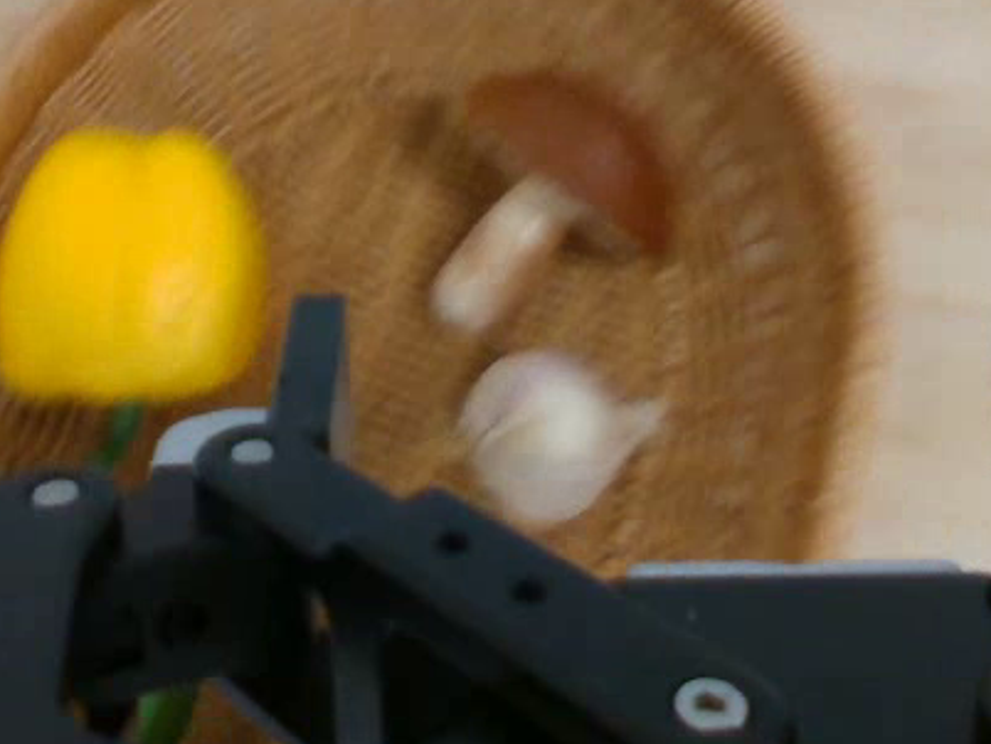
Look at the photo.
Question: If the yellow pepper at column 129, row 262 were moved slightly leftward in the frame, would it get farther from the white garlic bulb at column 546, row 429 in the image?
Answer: yes

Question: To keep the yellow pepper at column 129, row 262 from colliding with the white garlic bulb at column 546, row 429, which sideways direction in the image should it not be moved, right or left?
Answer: right

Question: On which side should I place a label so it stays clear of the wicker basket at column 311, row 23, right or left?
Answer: right

